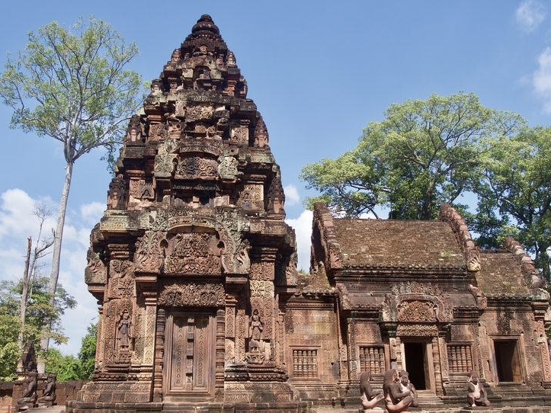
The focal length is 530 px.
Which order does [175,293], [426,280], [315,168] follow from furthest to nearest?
[315,168] > [426,280] > [175,293]

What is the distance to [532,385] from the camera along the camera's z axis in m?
15.6

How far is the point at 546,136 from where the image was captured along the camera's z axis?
84.8 feet

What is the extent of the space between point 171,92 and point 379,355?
28.9ft

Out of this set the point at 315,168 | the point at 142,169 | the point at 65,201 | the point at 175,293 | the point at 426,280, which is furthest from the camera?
the point at 315,168

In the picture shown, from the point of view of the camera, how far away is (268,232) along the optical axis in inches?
422

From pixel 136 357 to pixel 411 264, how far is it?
8.94 meters

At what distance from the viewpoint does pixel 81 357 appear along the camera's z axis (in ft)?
85.0

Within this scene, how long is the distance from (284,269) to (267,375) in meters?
2.50

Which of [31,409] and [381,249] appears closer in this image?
[31,409]

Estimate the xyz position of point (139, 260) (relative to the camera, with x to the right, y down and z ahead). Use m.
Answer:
(-2.58, 1.03, 10.06)

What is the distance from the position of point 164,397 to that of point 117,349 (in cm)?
129

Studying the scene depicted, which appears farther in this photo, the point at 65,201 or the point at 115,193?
the point at 65,201

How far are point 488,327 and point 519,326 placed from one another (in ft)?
3.24

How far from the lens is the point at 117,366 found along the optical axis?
10.0 m

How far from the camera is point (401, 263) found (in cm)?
1587

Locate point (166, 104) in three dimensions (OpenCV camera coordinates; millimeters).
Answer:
(-2593, -2421, 12662)

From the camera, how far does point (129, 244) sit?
1093 centimetres

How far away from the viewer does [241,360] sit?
9941mm

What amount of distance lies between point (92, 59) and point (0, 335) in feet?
42.8

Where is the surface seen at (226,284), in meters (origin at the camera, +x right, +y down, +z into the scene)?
(-0.93, 1.48, 10.09)

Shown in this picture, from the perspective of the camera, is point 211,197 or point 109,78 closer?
point 211,197

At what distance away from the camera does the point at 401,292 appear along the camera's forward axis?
575 inches
